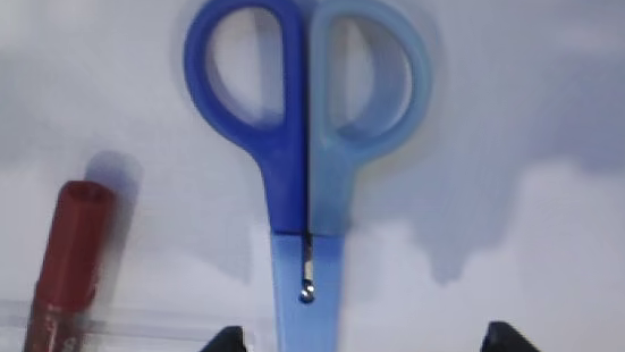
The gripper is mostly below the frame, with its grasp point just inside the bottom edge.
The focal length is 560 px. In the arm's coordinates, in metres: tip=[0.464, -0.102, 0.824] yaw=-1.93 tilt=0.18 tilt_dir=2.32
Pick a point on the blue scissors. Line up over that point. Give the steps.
Blue scissors: at (309, 164)
Spot straight below the gripper: (367, 253)
Gap right in the image ≈ -0.015 m
Gap up in the image ≈ 0.028 m
Image right, in the arm's axes = (cos(yaw), sin(yaw)) = (cos(-1.93), sin(-1.93)) = (-0.352, -0.936)
Image up, in the arm's axes = (-sin(yaw), cos(yaw)) = (0.936, -0.352)
Move = gap right * image right + gap up * image up = -0.015 * (-0.352, -0.936) + 0.028 * (0.936, -0.352) = (0.031, 0.004) m
New position = tip + move = (0.464, -0.102) + (0.031, 0.004) = (0.495, -0.098) m
Length of the move = sqrt(0.031^2 + 0.004^2) = 0.031 m
Lined up before the move (within 0.02 m)? 0.031 >= 0.02, so no
